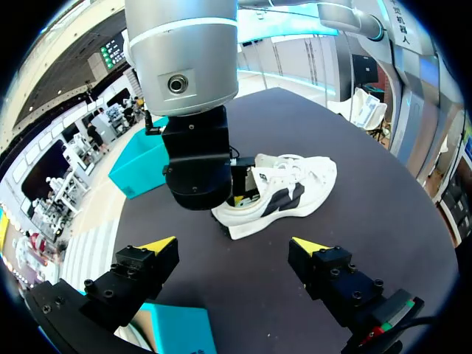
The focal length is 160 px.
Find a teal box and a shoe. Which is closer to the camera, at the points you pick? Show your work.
Teal box: at (136, 171), depth ≈ 45.0 cm
Shoe: at (293, 184), depth ≈ 26.7 cm
Comparison: 26.7 < 45.0
Closer: shoe
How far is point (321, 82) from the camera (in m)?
2.753
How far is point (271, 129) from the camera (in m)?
0.560
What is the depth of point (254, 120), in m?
0.647
